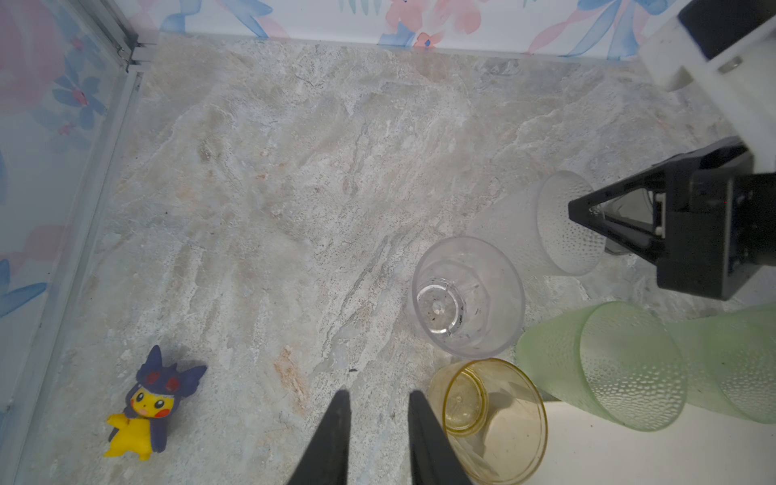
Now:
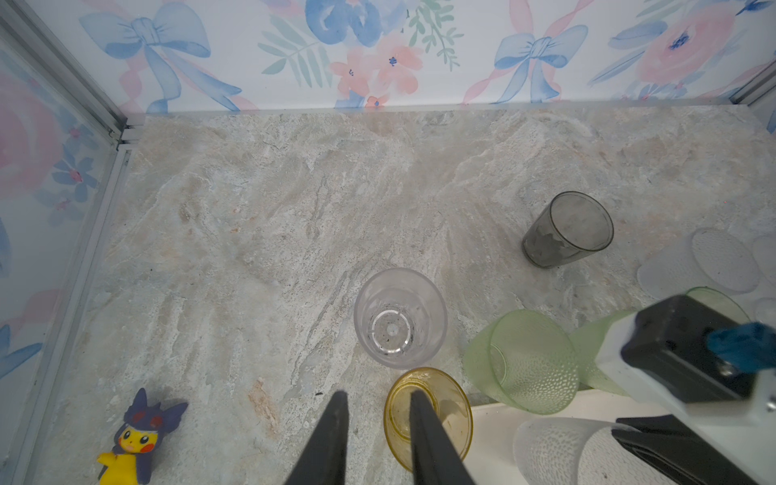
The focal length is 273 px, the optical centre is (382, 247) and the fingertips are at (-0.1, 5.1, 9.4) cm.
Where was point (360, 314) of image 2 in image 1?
[412, 286]
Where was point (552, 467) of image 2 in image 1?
out of view
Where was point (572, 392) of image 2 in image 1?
[675, 407]
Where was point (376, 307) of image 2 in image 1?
[423, 280]
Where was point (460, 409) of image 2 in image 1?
[524, 407]
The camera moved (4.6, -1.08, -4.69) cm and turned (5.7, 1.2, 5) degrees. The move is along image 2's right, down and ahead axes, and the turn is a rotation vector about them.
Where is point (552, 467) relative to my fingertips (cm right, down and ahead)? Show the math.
In image 1: out of view, so can't triangulate
Depth ≈ 19.9 cm
Right of the camera ≈ 12.5 cm
Down from the camera ≈ 15.1 cm
From the fingertips = (right, down, depth) - fingertips = (12.5, 15.1, 19.9) - (-0.1, 5.1, 9.4) = (12.6, 10.0, 10.5) cm
Between the fingers? no
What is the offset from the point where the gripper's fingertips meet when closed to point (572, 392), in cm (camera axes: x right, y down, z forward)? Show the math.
In image 1: (675, 407)
Lens distortion: small
With the camera's turn undone = (675, 407) rotated by (-5.7, -1.2, -5) degrees = (695, 414)
Parallax in x = 695 - 572 = 123 px
Pixels from centre = 695 - 382 = 313 px
Depth = (focal length * move right - pixels from centre * move ahead) / parallax = (273 * 4.6 - 313 * (-4.69)) / 123 = (1255.8 - (-1467.97)) / 123 = 2723.77 / 123 = 22.1 cm
Right of the camera ≈ 15.4 cm
Down from the camera ≈ 11.0 cm
From the fingertips = (right, down, depth) - fingertips = (15.4, 11.0, 22.1) - (-0.1, 5.1, 9.4) = (15.5, 5.9, 12.7) cm
Between the fingers? no
